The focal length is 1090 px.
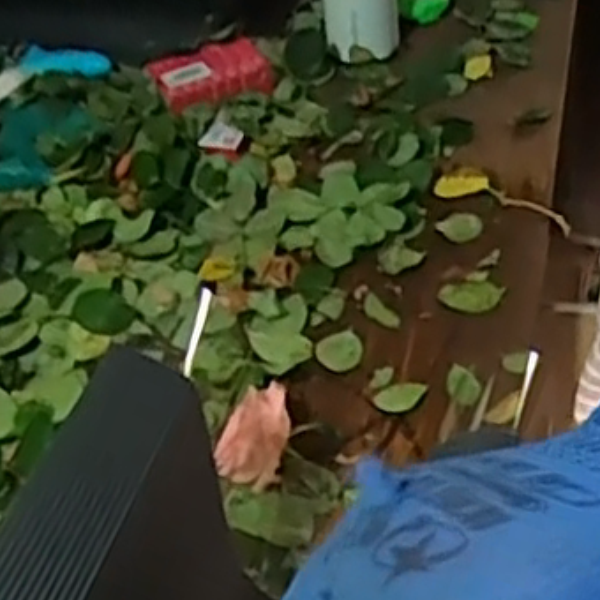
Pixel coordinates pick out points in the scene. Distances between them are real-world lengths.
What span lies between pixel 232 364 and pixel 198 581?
0.683 ft

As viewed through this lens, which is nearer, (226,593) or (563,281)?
(226,593)

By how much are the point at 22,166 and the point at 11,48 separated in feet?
0.788

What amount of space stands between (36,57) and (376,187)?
45.6 centimetres

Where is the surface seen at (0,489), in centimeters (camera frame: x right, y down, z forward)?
(-19.6, 12.5, 73.9)

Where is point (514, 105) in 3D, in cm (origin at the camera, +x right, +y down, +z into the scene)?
(20.1, -18.3, 101.1)

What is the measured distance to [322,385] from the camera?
780 millimetres

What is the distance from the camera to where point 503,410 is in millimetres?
749

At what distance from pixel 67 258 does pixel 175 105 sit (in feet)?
0.670

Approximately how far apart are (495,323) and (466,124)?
25.2 cm

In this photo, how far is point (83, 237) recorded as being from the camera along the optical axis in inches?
36.14

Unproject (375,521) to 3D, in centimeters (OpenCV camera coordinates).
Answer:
(1.3, 3.9, 19.1)

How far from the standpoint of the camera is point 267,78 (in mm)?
1059

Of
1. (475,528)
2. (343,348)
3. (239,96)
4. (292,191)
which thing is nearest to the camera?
(475,528)

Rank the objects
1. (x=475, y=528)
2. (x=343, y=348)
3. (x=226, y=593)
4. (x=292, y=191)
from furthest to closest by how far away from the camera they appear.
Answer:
(x=292, y=191)
(x=343, y=348)
(x=226, y=593)
(x=475, y=528)

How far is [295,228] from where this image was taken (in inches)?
35.46

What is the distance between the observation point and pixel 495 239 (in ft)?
2.860

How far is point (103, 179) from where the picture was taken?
0.961 meters

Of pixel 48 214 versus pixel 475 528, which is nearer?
pixel 475 528

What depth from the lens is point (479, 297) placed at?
829 millimetres

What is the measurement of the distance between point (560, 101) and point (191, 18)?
0.364 m

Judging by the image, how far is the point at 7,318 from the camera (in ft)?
2.791

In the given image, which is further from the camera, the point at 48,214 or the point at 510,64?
the point at 510,64
